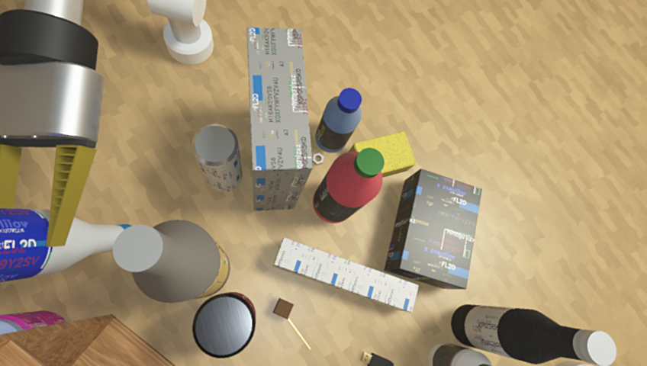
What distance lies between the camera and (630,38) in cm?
78.5

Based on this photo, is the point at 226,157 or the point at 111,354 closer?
the point at 226,157

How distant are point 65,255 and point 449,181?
1.544 feet

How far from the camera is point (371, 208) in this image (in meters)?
0.59

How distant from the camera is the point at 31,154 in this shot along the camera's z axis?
53.3cm

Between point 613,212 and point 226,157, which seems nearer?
point 226,157

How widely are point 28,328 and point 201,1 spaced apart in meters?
0.44

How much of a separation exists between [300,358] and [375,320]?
11.7 cm

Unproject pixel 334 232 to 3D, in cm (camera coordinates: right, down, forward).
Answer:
(1.7, 7.4, 57.6)

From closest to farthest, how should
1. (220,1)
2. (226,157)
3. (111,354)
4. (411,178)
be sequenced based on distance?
(226,157)
(111,354)
(411,178)
(220,1)

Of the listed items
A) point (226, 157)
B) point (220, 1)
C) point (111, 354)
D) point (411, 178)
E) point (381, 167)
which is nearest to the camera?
point (381, 167)

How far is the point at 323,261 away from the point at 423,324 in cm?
18.7

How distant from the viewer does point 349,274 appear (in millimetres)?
516

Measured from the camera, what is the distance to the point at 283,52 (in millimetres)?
406

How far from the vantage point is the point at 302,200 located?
0.58 m

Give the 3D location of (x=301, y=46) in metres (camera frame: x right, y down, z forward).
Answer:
(-0.023, -0.147, 0.411)

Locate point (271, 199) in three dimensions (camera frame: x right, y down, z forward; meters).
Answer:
(-0.067, 0.021, 0.498)

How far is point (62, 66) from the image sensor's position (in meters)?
0.31

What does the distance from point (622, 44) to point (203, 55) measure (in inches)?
32.32

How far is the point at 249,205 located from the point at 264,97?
219 mm

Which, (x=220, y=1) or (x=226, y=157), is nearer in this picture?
(x=226, y=157)

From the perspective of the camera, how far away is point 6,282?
1.599 ft

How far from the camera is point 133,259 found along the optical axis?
0.24 m
